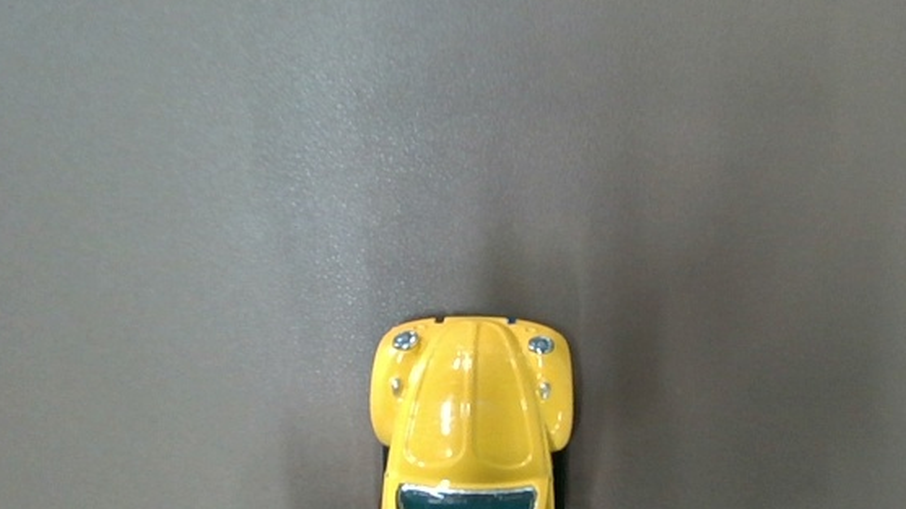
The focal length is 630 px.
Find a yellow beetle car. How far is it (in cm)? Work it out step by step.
Pixel: (472, 394)
Edge pixels: (383, 504), (553, 504)
Size in the image = 553 - 383 = 170 px
True size ~ 3.7 cm
Depth = focal length * true size / size in the image = 630 * 3.7 / 170 = 13.7 cm
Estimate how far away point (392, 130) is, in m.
0.15
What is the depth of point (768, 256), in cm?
15.8
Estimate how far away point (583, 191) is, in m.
0.16
